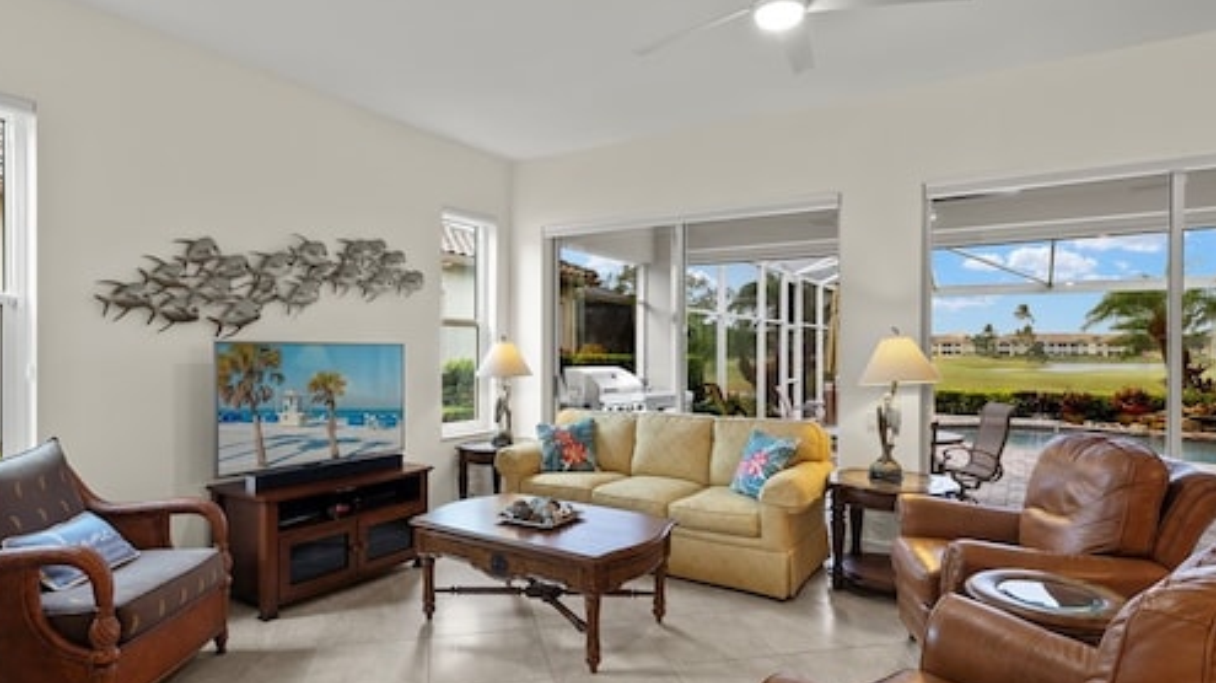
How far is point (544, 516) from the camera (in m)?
3.248
